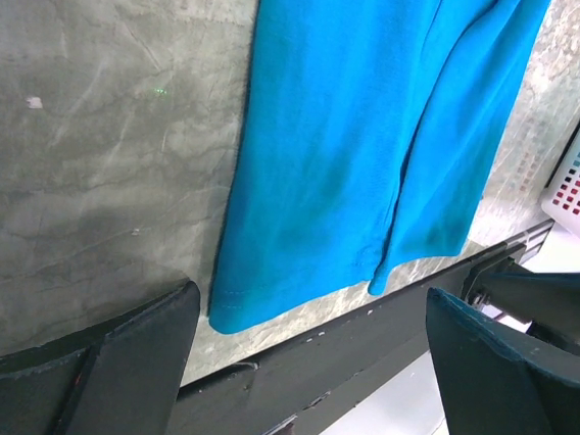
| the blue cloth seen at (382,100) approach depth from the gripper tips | 77 mm |
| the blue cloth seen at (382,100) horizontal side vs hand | right |
